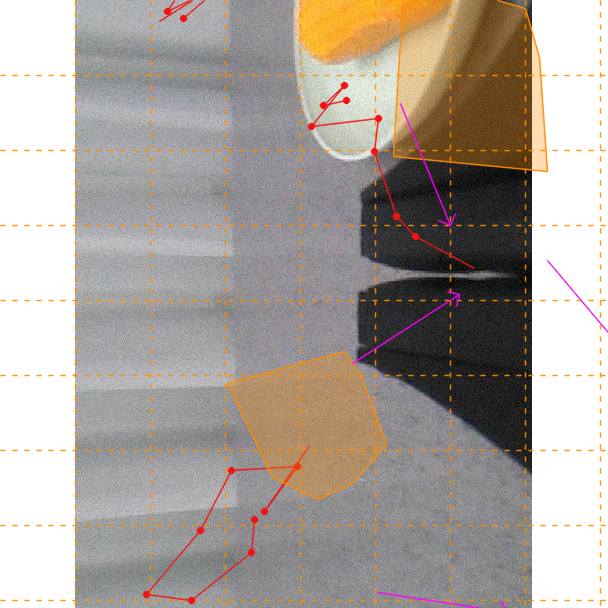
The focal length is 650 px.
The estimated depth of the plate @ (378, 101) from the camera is 37.1 cm.
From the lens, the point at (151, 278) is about 70.8 cm away.
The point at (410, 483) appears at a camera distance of 36.5 cm.
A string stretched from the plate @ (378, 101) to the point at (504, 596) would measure 25.5 cm.
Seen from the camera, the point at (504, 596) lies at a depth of 29.3 cm.
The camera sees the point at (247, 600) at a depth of 71.8 cm.
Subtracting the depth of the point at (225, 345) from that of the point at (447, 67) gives -45.2 cm.
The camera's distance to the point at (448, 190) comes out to 9.2 cm.
